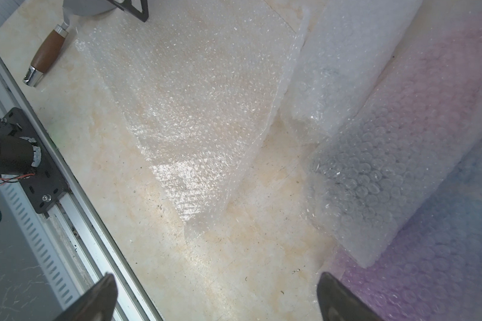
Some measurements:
Is the pixel column number of the roll higher than that of the image's centre column? Answer: yes
With the camera's leftward direction counted as positive, is the sideways correction the gripper needs to line up with the roll negative or positive? Answer: negative
